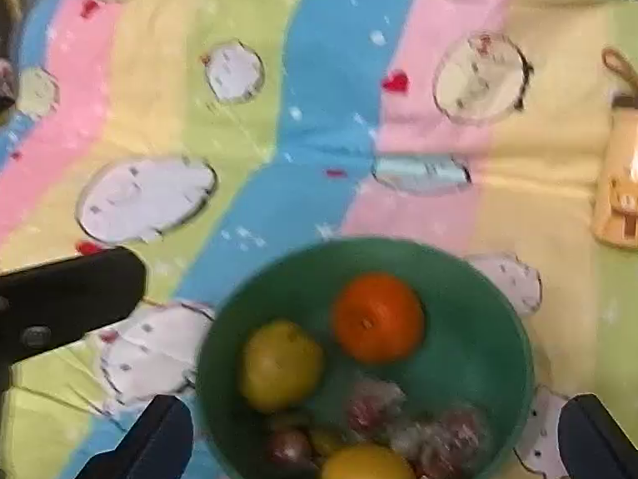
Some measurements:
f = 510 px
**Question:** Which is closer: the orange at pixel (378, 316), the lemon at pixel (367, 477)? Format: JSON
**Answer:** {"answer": "lemon"}

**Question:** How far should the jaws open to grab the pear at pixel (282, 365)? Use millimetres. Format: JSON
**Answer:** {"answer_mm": 55}

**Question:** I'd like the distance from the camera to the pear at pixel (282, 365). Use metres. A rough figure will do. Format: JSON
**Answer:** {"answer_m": 0.33}

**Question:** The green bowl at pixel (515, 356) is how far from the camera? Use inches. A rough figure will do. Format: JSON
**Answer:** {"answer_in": 12}

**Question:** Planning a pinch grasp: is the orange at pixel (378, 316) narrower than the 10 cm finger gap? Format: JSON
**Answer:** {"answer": true}

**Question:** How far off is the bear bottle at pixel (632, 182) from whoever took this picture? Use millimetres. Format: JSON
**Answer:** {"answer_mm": 421}

